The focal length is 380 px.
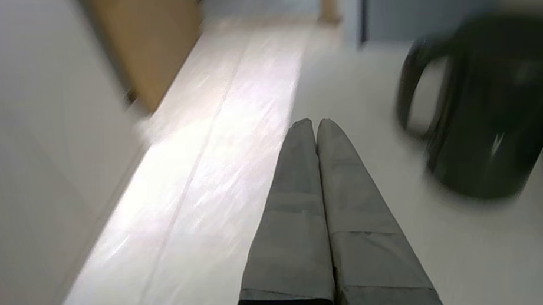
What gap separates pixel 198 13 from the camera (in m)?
3.007

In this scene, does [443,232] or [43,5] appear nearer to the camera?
[443,232]

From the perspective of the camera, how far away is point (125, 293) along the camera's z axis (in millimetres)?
1454

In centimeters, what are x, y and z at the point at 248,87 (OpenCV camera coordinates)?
(-13.9, -39.2, 235.0)

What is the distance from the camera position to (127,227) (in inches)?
65.46

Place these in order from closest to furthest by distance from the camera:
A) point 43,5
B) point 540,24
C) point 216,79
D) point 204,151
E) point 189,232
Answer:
point 540,24 < point 43,5 < point 189,232 < point 204,151 < point 216,79

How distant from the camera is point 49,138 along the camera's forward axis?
4.580ft

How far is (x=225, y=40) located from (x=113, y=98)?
1326mm

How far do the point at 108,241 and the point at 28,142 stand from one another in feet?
1.742

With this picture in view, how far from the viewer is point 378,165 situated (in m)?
0.599

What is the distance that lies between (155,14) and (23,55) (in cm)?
114.9

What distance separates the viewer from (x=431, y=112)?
0.674m

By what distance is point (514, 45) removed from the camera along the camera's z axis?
394 millimetres

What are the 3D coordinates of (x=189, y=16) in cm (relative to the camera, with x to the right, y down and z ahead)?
(-59.2, -98.0, 281.3)

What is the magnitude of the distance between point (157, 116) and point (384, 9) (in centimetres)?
134.2

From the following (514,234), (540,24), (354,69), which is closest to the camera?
(540,24)

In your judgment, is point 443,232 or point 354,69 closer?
point 443,232

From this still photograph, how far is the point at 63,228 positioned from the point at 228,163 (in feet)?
2.445

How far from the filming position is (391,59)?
2.665 feet

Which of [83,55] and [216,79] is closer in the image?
[83,55]

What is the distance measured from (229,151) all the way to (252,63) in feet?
2.807

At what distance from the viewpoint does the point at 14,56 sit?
49.59 inches

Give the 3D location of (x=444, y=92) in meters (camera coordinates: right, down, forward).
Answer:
(0.207, -0.071, 0.458)
